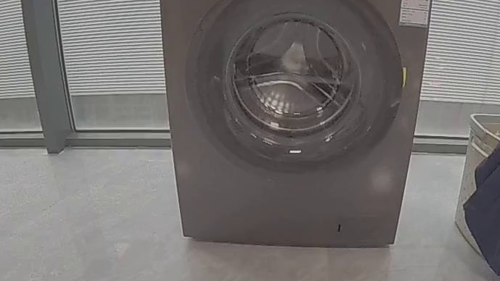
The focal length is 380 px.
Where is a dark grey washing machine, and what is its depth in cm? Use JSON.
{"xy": [292, 14], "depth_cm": 76.6}
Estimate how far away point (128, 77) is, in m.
1.592
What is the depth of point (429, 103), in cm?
166.6
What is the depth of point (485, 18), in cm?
149.0
